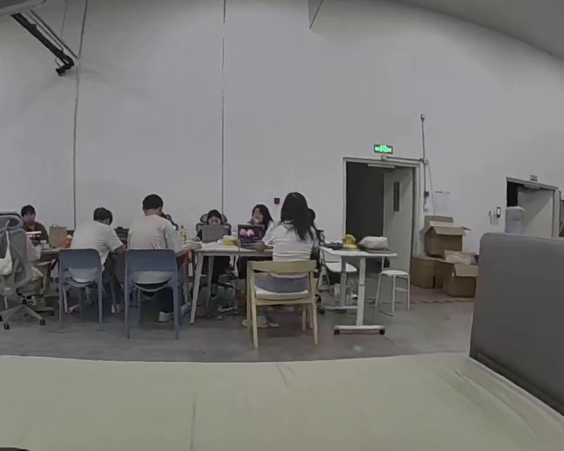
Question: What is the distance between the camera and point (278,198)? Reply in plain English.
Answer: The distance from the camera to point (278,198) is 6.152m.

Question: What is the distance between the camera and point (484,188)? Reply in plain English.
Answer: The distance from the camera to point (484,188) is 6.836m.

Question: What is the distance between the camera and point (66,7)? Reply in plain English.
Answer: The distance from the camera to point (66,7) is 5.470m.

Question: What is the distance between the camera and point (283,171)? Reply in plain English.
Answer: The distance from the camera to point (283,171) is 6.165m.

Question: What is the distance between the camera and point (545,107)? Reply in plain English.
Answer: The distance from the camera to point (545,107) is 7.133m.

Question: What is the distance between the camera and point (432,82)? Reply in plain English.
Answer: The distance from the camera to point (432,82) is 6.602m.

